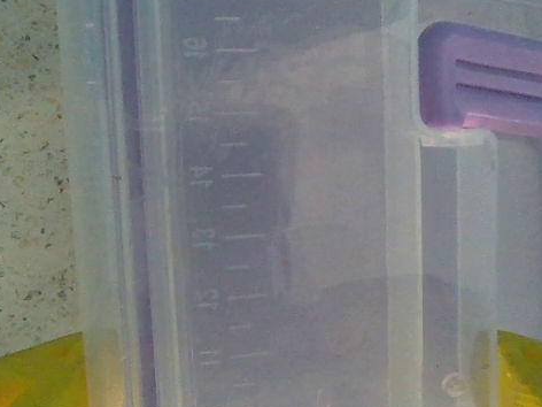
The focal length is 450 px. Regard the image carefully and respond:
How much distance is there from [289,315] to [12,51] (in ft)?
0.528

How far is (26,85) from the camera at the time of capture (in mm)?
172

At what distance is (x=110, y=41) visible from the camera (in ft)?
0.598

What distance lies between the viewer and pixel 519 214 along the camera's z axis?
249 mm

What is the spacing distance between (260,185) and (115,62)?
8.1 cm

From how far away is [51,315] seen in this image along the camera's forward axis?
182 millimetres

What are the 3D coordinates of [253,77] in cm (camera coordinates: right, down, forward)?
(-0.8, -5.8, 20.5)

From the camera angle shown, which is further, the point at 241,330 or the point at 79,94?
the point at 241,330

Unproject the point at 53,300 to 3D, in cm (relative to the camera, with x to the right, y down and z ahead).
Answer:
(-8.7, 3.9, 18.2)

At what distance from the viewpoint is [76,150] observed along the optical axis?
181 mm

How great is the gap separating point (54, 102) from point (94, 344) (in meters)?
0.121

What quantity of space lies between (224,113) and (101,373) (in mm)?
135

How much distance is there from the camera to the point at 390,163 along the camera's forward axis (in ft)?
0.741

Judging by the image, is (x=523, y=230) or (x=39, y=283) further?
(x=523, y=230)

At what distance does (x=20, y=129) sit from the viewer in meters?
0.173

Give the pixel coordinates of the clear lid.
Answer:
(255, 147)

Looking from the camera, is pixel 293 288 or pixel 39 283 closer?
pixel 39 283

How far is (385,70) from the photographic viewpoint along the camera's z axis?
8.80 inches
